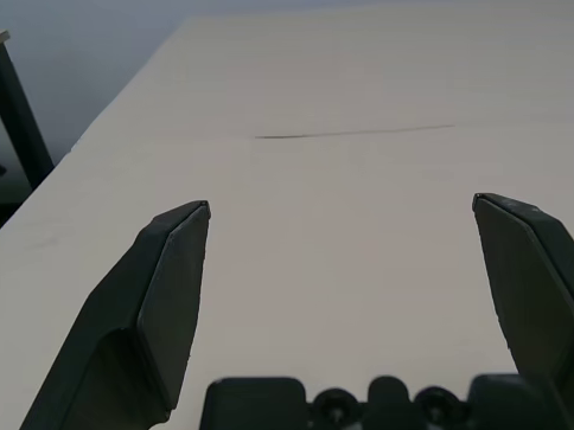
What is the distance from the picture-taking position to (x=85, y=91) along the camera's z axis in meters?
1.088

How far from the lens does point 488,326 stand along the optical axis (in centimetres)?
22.9

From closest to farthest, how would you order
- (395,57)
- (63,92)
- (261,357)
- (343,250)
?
(261,357) < (343,250) < (395,57) < (63,92)

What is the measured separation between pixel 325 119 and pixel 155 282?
376 mm

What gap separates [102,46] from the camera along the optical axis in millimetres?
1017

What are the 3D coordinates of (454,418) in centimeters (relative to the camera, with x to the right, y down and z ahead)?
(2.2, 2.7, 6.2)

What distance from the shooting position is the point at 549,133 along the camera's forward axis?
1.272ft

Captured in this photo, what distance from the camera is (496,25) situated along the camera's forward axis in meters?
0.669

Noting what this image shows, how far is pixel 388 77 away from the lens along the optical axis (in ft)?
1.729

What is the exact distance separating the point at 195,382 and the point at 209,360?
1.3 centimetres

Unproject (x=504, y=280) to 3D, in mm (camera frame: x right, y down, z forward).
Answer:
(50, 15, 106)

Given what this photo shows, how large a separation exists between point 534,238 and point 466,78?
461 mm

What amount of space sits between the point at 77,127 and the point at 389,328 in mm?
1103

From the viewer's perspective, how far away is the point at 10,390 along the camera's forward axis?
0.223 m

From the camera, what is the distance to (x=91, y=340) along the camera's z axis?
7.8cm

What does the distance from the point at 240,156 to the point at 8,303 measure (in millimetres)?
199

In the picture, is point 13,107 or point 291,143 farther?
point 13,107

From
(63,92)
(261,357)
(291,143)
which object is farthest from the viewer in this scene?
(63,92)

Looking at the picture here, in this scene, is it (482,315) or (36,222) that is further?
(36,222)

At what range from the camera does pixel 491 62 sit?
54.2cm

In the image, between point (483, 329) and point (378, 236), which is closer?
point (483, 329)

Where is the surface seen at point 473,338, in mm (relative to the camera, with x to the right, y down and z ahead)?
(90, 60, 224)

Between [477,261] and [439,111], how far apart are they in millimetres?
216
